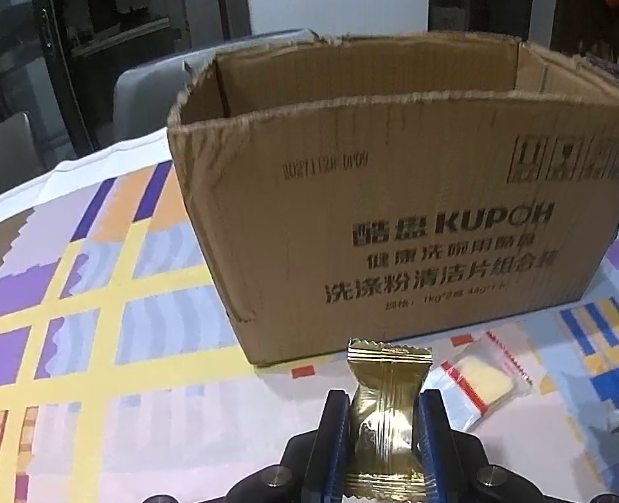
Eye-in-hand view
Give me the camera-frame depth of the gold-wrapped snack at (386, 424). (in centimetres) Roughly 10.7 cm
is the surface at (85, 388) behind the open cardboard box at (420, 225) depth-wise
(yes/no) Yes
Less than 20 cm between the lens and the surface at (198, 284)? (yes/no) No
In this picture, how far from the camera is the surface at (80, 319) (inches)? Roughly 11.4 in
